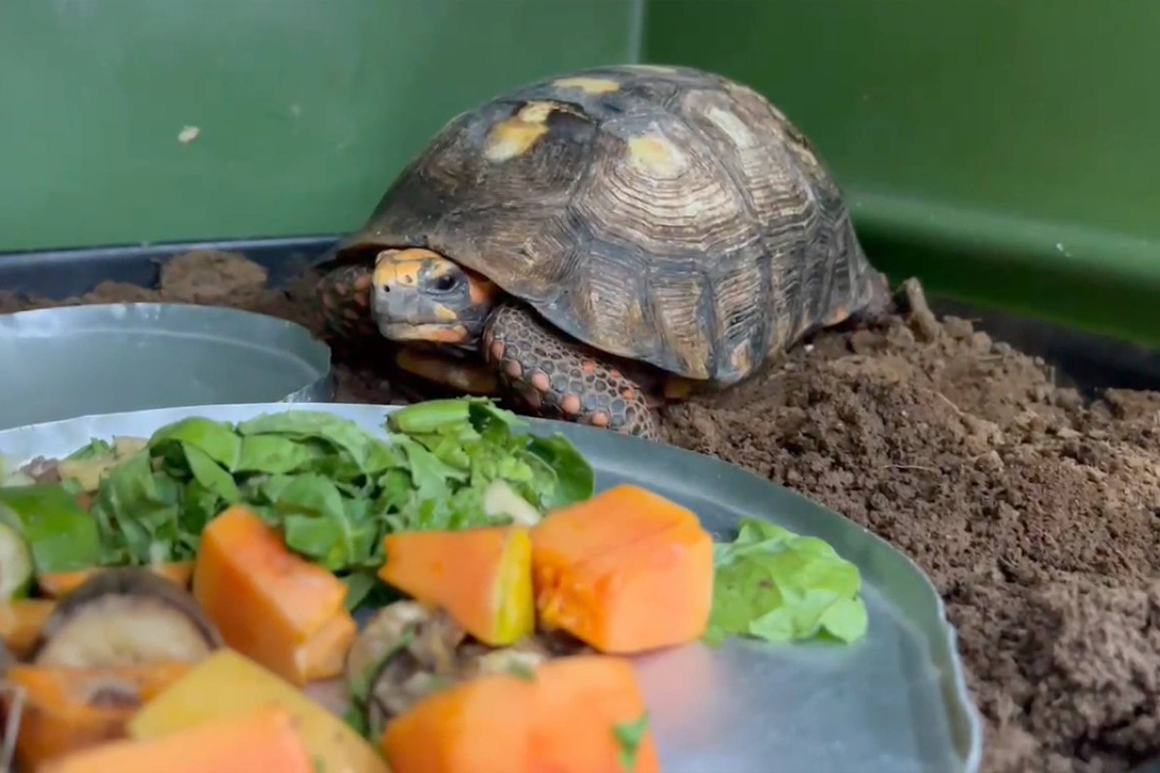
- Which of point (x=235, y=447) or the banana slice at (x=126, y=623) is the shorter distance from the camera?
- the banana slice at (x=126, y=623)
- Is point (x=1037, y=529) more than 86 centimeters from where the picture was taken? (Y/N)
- N
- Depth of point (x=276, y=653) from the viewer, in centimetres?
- 34.2 centimeters
